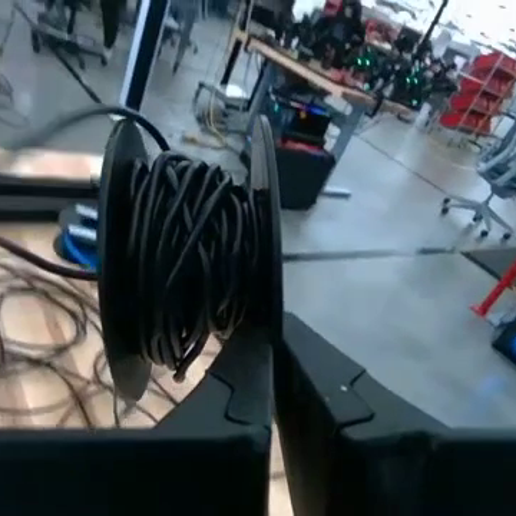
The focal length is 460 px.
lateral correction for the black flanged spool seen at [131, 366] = left
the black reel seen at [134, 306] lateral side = left
